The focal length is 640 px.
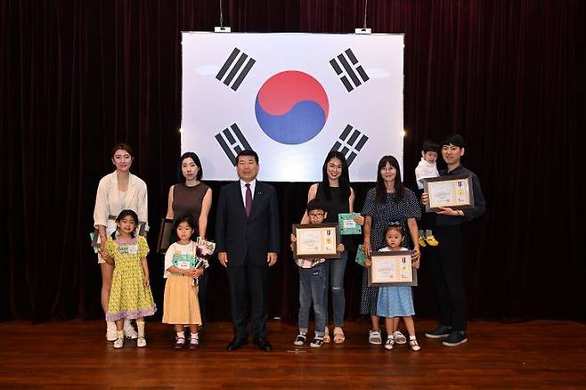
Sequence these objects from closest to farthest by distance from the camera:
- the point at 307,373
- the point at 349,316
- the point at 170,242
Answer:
the point at 307,373, the point at 170,242, the point at 349,316

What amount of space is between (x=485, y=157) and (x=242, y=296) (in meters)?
2.59

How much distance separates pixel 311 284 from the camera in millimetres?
4766

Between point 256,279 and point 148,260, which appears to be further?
point 148,260

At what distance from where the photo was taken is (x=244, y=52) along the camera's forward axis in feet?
18.0

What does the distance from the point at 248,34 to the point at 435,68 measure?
1685 mm

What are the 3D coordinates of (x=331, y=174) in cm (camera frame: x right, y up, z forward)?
(29, 16, 483)

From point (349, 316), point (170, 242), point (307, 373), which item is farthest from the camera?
point (349, 316)

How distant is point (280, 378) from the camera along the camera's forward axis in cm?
393

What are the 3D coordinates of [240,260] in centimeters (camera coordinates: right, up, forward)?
(-37, -46, 454)

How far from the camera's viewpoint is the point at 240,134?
5469 mm

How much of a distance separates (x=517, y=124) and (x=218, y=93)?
2661mm

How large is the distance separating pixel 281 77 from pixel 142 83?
1.22m

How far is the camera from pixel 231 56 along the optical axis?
18.0 feet

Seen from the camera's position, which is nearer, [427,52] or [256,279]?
[256,279]

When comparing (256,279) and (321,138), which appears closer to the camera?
(256,279)

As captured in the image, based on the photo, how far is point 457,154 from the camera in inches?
189

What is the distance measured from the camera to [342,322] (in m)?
4.93

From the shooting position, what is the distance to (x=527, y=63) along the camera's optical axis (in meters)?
5.75

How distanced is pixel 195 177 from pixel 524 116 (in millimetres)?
3005

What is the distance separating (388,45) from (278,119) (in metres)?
1.14

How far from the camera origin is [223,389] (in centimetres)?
372

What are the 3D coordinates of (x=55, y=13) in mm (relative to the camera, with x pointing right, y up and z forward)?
(-2062, 1575, 5570)
